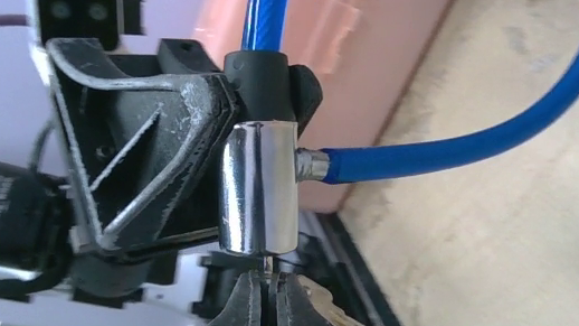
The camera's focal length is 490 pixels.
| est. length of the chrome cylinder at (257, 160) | 0.037m |
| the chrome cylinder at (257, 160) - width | 0.022m |
